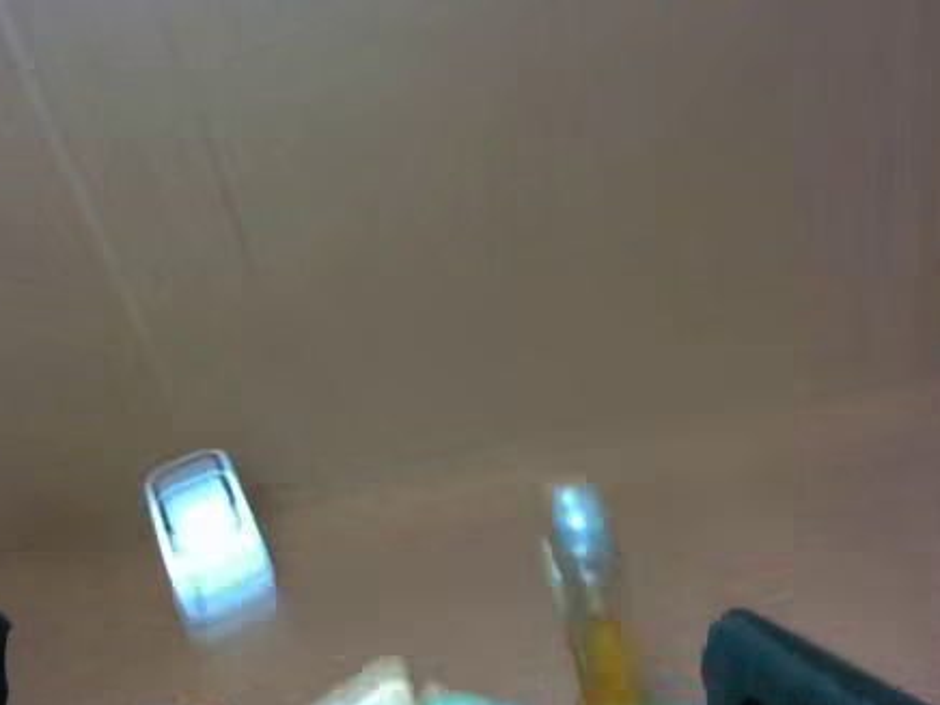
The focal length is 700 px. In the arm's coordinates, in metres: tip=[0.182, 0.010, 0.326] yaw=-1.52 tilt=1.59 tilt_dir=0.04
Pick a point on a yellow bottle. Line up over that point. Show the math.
Yellow bottle: at (593, 604)
Where the gripper would land: below the picture
Gap right in the picture ≈ 0.063 m
Gap up in the picture ≈ 0.239 m
Picture right, in the arm's axes = (cos(yaw), sin(yaw)) = (cos(-1.52), sin(-1.52)) = (0.051, -0.999)
Picture up, in the arm's axes = (-sin(yaw), cos(yaw)) = (0.999, 0.051)
Move = gap right × picture right + gap up × picture up = 0.063 × (0.051, -0.999) + 0.239 × (0.999, 0.051) = (0.242, -0.051) m
Goal = tip + move = (0.182, 0.010) + (0.242, -0.051) = (0.424, -0.041) m
Length of the move = √(0.242² + (-0.051)²) = 0.247 m
Lined up already (within 0.02 m)? 0.247 ≥ 0.02, so no
